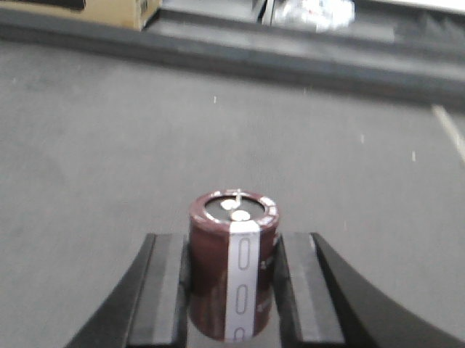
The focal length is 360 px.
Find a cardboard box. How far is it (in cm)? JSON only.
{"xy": [128, 14], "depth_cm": 82.6}
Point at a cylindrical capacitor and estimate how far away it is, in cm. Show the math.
Position in the image: (233, 221)
Endpoints: (192, 266), (272, 266)
Span in the image = 272 - 192 = 80 px
Actual span ~ 2.5 cm
Depth = focal length * actual span / span in the image = 360 * 2.5 / 80 = 11.2 cm
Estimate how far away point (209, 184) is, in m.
0.563
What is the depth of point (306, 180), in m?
0.591
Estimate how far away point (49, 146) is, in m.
0.593
